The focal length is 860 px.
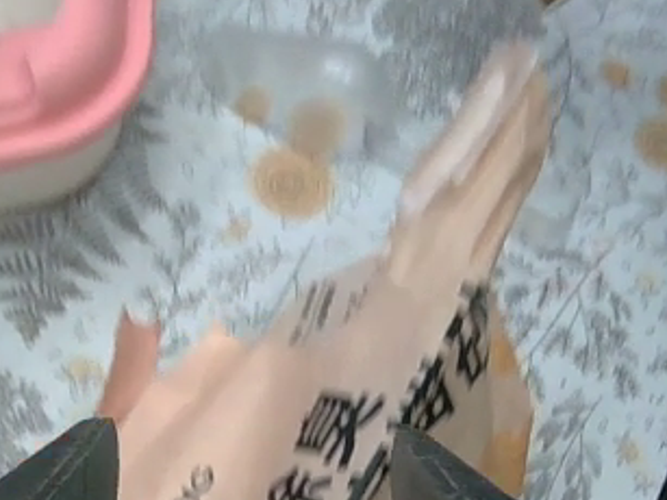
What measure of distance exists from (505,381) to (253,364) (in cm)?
9.2

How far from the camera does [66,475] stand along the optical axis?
0.366 ft

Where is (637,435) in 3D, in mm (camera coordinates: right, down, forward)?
(148, 91, 420)

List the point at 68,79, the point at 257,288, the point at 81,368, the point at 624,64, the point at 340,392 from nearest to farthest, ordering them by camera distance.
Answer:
the point at 340,392 < the point at 68,79 < the point at 81,368 < the point at 257,288 < the point at 624,64

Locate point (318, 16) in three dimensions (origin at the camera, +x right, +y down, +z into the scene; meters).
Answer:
(-0.010, -0.140, 0.535)

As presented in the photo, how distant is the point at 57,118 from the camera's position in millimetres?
370

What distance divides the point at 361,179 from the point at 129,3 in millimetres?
153

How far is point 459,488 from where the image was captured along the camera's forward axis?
4.38 inches

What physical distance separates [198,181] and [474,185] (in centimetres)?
23.0

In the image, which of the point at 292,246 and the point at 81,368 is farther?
the point at 292,246

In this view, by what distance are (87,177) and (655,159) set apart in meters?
0.318

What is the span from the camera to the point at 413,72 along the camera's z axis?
0.521 meters

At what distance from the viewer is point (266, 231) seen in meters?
0.452

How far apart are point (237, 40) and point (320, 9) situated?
0.187 ft

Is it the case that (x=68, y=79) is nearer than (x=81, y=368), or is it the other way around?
(x=68, y=79)

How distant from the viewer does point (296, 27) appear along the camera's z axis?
0.529 metres

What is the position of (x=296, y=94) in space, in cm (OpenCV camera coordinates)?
(-2.2, -8.8, 50.2)

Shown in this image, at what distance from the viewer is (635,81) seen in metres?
0.539

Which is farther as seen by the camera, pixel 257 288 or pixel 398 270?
pixel 257 288

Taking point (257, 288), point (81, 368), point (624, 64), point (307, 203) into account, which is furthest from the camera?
point (624, 64)

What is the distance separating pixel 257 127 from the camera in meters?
0.487

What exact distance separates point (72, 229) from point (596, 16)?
350 millimetres

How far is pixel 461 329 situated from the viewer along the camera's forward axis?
238mm
